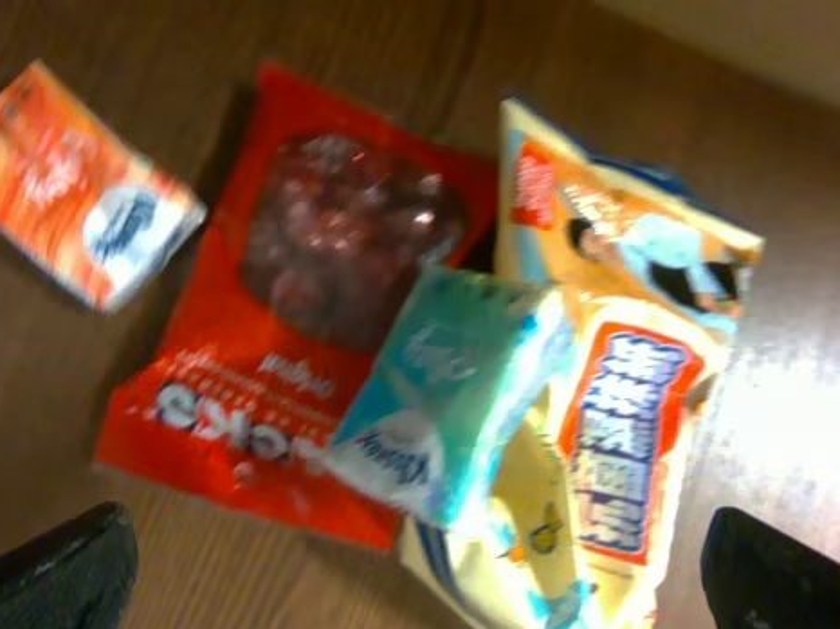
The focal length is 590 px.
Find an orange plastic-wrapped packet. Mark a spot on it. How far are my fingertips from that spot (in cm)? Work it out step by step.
Where the fingertips would meet: at (415, 537), depth ≈ 9.5 cm
Orange plastic-wrapped packet: at (71, 195), depth ≈ 21.4 cm
Ahead = object depth - fingertip depth = 21.4 - 9.5 = 11.9 cm
Right of the fingertips ≈ -12.7 cm
Down from the fingertips ≈ -8.2 cm
Total distance = sqrt(ahead^2 + right^2 + down^2) = sqrt(11.9^2 + (-12.7)^2 + (-8.2)^2) = 19.2 cm
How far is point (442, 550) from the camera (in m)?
0.19
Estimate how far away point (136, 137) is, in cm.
23.8
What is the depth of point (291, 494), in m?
0.21
